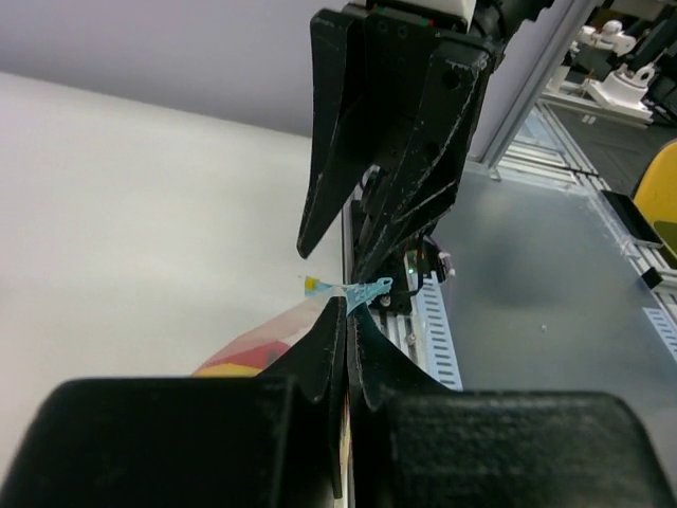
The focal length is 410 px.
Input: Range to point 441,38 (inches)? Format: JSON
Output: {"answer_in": 6.8}
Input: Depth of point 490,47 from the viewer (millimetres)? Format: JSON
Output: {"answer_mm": 168}
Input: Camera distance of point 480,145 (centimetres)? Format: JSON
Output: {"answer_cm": 78.7}
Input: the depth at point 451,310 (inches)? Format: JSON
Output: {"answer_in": 20.7}
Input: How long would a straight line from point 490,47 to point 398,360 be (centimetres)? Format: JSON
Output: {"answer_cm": 14.3}
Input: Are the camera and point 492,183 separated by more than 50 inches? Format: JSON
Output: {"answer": false}
